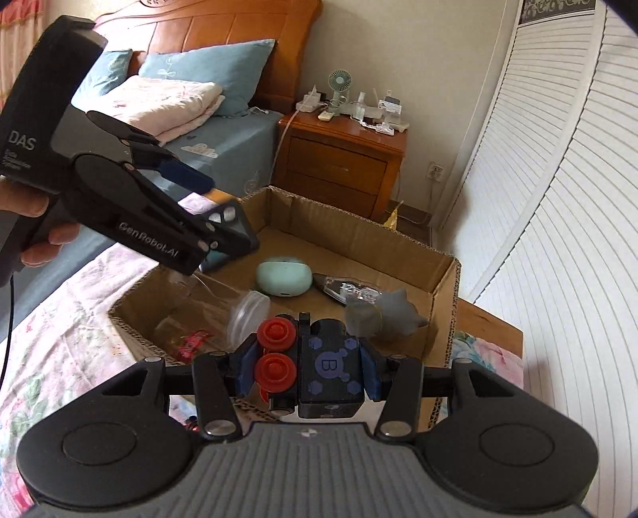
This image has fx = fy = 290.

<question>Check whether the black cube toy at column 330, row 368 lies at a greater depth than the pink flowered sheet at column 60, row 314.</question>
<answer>No</answer>
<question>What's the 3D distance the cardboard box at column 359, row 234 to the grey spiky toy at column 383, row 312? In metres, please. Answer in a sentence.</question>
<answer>Measured in 3D, the distance from the cardboard box at column 359, row 234 to the grey spiky toy at column 383, row 312 is 0.118 m.</answer>
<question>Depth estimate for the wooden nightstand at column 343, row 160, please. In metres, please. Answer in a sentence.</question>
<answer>The wooden nightstand at column 343, row 160 is at a depth of 1.036 m.</answer>
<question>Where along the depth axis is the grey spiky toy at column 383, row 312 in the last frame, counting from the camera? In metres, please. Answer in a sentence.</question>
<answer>The depth of the grey spiky toy at column 383, row 312 in the last frame is 0.263 m.</answer>
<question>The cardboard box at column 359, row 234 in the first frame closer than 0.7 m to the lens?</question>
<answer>Yes</answer>
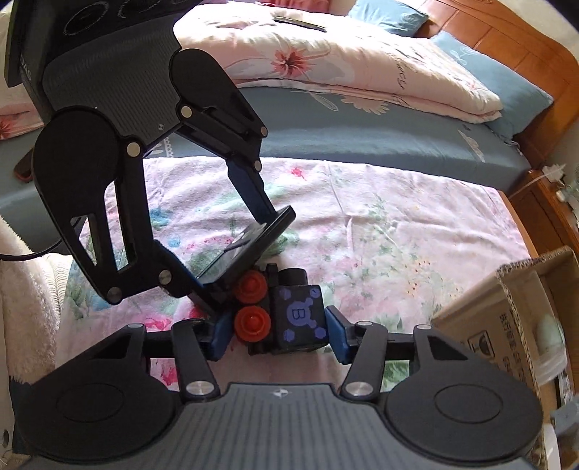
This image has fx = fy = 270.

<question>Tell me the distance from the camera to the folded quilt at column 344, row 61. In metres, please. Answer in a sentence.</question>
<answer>The distance between the lens and the folded quilt at column 344, row 61 is 0.492 m.</answer>
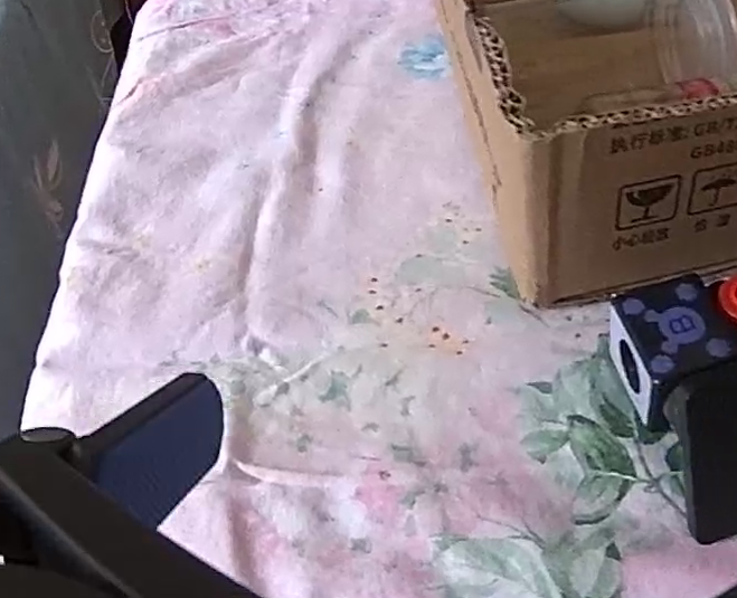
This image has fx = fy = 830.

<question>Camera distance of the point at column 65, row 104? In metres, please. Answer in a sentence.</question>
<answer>The camera sees the point at column 65, row 104 at a depth of 0.786 m.</answer>
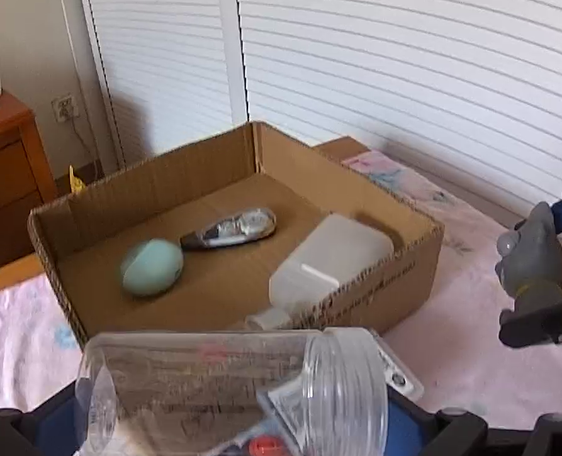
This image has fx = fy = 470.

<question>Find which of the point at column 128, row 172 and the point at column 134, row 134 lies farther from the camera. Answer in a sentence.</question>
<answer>Between the point at column 134, row 134 and the point at column 128, row 172, the one that lies farther from the camera is the point at column 134, row 134.</answer>
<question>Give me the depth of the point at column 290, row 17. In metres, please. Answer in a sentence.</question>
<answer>The camera sees the point at column 290, row 17 at a depth of 0.704 m.</answer>
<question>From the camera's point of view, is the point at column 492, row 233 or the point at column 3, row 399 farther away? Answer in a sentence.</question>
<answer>Of the point at column 3, row 399 and the point at column 492, row 233, the one sitting further away is the point at column 492, row 233.</answer>
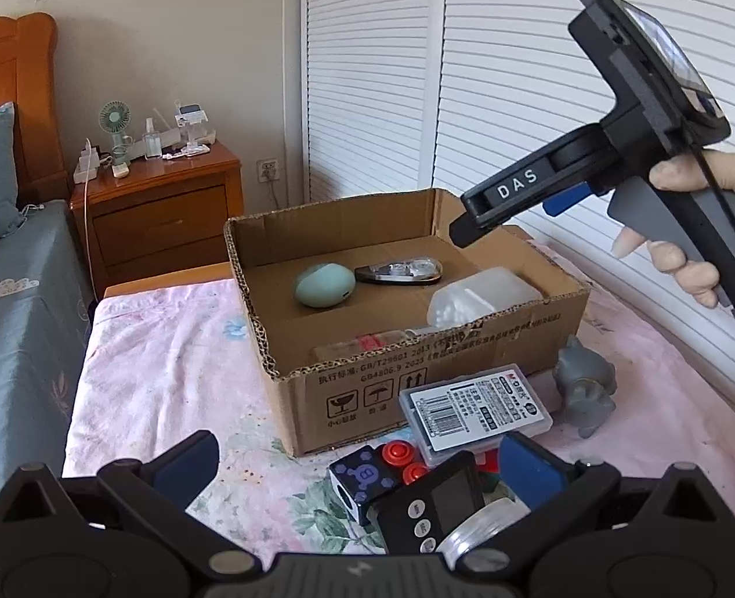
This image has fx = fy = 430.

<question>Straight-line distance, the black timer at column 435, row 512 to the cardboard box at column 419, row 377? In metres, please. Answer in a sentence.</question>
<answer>The black timer at column 435, row 512 and the cardboard box at column 419, row 377 sit about 0.089 m from each other.</answer>
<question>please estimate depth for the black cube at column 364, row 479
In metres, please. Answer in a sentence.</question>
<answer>The black cube at column 364, row 479 has a depth from the camera of 0.229 m.</answer>
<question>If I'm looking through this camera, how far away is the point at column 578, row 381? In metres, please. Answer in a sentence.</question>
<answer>From the lens, the point at column 578, row 381 is about 0.284 m away.</answer>
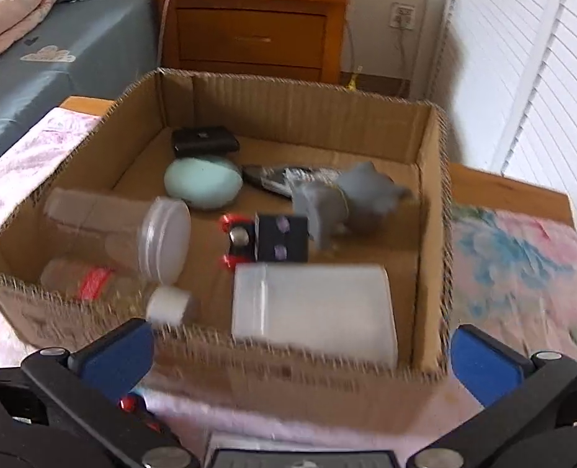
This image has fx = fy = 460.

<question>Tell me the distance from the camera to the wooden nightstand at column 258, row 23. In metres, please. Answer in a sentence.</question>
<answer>The distance between the camera and the wooden nightstand at column 258, row 23 comes out to 1.044 m.</answer>
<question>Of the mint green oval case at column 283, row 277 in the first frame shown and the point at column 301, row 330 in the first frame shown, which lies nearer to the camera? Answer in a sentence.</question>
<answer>Checking the mint green oval case at column 283, row 277 in the first frame shown against the point at column 301, row 330 in the first frame shown, the one with less depth is the point at column 301, row 330 in the first frame shown.</answer>
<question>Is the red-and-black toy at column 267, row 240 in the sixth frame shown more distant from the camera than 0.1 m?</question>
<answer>Yes</answer>
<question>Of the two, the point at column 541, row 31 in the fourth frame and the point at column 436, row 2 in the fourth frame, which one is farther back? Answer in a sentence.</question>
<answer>Given the point at column 541, row 31 in the fourth frame and the point at column 436, row 2 in the fourth frame, the farther one from the lens is the point at column 436, row 2 in the fourth frame.</answer>
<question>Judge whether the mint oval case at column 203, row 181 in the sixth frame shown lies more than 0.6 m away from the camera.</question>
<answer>No</answer>
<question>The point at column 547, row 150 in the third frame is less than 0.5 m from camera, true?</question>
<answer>Yes</answer>
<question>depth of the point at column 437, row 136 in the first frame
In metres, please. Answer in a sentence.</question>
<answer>The distance between the camera and the point at column 437, row 136 in the first frame comes out to 1.200 m.</answer>
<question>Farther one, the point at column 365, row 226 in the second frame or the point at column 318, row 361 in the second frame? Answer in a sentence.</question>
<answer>Comparing how far the point at column 365, row 226 in the second frame and the point at column 318, row 361 in the second frame are from the camera, the farther is the point at column 365, row 226 in the second frame.</answer>
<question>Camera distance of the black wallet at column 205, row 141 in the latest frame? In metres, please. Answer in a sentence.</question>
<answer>The distance from the camera to the black wallet at column 205, row 141 in the latest frame is 0.354 m.</answer>
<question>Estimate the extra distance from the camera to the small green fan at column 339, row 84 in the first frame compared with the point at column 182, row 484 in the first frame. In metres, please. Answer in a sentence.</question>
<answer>Along the depth axis, the small green fan at column 339, row 84 in the first frame lies beyond the point at column 182, row 484 in the first frame by 0.996 m.</answer>
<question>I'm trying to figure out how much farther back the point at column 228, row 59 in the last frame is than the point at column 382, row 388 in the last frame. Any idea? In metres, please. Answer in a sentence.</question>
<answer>The distance from the camera to the point at column 228, row 59 in the last frame exceeds that to the point at column 382, row 388 in the last frame by 0.933 m.</answer>
